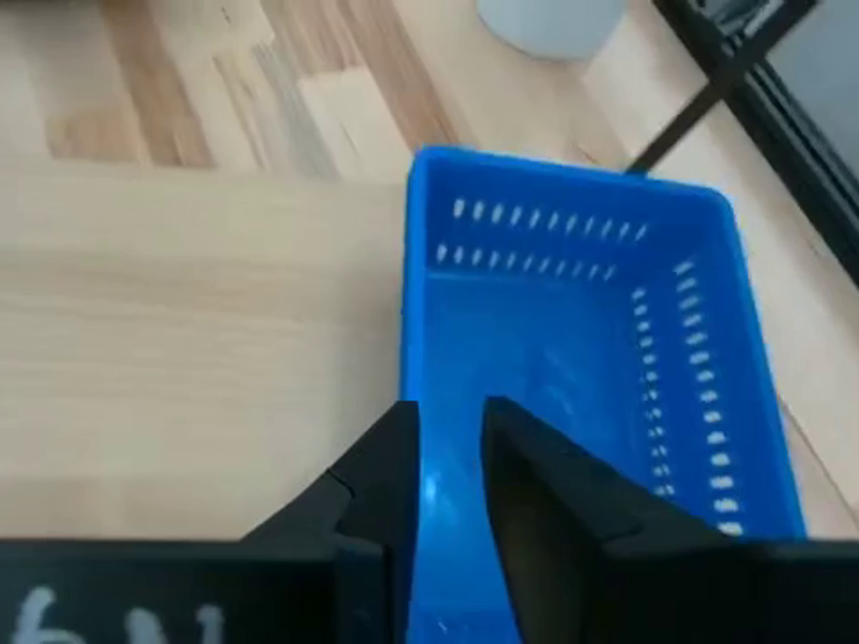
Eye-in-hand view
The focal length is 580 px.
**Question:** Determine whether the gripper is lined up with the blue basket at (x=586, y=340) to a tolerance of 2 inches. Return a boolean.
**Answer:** False

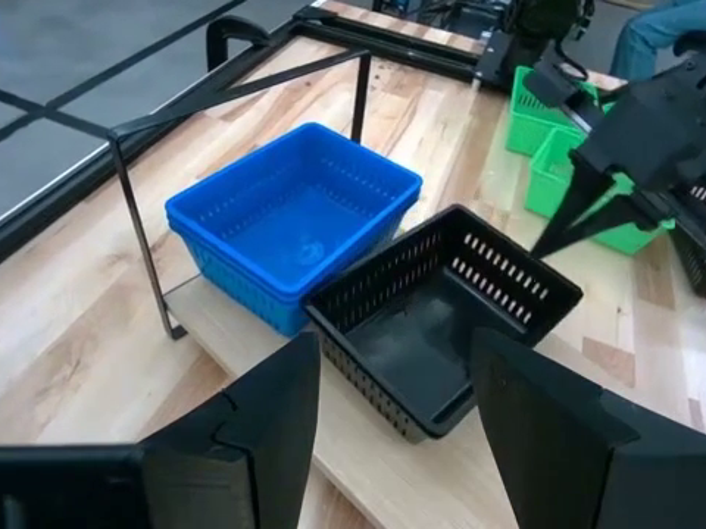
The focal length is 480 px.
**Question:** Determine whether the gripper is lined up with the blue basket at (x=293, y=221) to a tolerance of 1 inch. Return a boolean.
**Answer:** False

